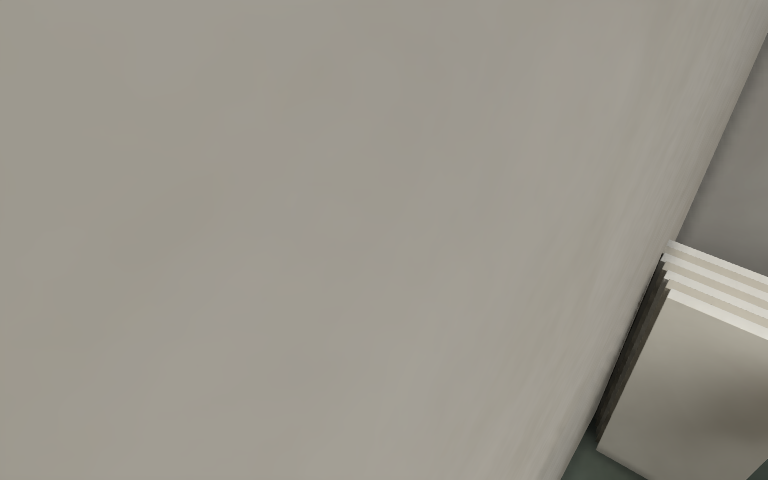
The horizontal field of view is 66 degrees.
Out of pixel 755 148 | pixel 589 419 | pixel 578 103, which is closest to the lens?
pixel 578 103

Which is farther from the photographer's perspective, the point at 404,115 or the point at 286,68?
the point at 404,115

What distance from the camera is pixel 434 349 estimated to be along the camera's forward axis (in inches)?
8.94

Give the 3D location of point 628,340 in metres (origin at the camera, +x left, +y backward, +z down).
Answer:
(-0.690, -1.663, 0.284)

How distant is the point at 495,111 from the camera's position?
0.595 feet

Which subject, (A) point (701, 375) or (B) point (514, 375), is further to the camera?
(A) point (701, 375)

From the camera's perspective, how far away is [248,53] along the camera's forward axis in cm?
9.0

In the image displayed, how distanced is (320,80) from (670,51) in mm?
367

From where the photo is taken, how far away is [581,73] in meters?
0.24

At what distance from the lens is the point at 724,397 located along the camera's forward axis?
4.649 feet

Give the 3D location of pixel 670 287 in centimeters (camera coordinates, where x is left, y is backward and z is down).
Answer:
(-65.0, -133.7, 10.8)

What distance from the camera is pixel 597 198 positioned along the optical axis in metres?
0.39

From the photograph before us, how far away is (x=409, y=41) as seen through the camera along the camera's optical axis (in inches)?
4.94

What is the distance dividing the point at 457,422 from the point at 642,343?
4.463ft

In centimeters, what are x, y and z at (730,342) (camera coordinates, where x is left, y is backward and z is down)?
(-76.0, -129.3, 22.5)

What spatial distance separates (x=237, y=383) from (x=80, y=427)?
0.04m

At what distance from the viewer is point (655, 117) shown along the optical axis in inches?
18.07

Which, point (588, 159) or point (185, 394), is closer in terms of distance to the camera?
point (185, 394)

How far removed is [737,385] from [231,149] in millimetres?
1564

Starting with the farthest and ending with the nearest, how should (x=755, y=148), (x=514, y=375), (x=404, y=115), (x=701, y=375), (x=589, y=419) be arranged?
1. (x=589, y=419)
2. (x=755, y=148)
3. (x=701, y=375)
4. (x=514, y=375)
5. (x=404, y=115)

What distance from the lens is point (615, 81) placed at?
11.74 inches

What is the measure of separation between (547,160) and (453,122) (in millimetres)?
106

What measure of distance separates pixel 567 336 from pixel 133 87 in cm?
53.0
